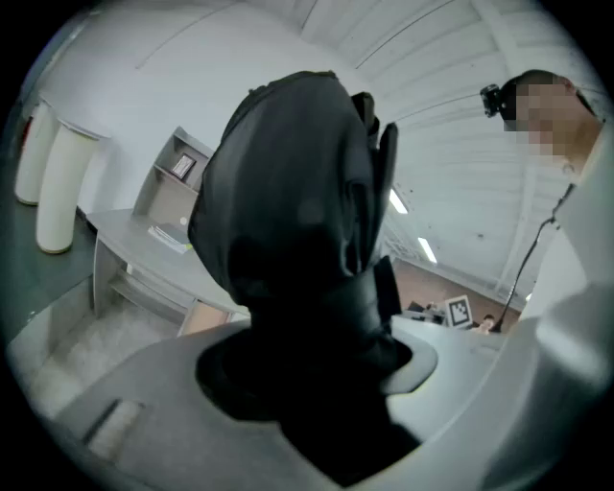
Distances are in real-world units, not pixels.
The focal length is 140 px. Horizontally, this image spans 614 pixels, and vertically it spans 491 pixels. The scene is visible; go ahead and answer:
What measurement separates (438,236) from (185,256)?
4.136 metres

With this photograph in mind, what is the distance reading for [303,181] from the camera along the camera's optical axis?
0.215ft

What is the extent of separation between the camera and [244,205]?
0.228ft

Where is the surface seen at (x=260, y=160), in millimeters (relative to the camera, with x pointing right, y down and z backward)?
(-26, -43, -65)

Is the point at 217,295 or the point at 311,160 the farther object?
the point at 217,295

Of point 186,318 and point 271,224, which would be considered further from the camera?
point 186,318

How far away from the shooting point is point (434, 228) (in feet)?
8.483

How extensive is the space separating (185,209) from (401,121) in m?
2.326

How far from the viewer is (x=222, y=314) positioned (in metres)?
0.645

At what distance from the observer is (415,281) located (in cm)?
433.8

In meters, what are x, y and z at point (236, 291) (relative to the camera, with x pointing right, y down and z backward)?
(-0.044, 0.028, -0.078)

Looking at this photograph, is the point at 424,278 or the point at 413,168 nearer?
the point at 413,168

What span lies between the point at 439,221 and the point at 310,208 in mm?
3394

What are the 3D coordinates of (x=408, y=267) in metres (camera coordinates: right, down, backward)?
(3.642, 0.857, -4.821)

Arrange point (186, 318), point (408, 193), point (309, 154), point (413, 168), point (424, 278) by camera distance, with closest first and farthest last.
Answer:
point (309, 154) → point (186, 318) → point (413, 168) → point (408, 193) → point (424, 278)

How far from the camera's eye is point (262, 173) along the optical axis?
66 mm

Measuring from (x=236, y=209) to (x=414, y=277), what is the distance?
5.856 m

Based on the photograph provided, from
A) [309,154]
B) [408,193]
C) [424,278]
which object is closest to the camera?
[309,154]

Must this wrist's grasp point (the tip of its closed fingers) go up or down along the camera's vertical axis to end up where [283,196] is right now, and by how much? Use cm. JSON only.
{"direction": "up", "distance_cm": 7.7}

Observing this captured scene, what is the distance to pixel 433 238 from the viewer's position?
289.1 centimetres

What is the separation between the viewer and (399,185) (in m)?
2.284

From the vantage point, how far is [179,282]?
50.9cm

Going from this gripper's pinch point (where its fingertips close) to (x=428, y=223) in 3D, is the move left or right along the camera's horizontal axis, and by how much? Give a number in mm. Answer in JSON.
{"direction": "right", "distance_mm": 2516}

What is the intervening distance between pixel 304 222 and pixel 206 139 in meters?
1.162

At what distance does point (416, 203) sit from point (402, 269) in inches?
135.40

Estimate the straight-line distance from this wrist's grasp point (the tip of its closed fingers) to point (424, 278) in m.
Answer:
5.699

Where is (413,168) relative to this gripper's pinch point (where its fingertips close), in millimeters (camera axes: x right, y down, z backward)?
(1530, -1197, -1644)
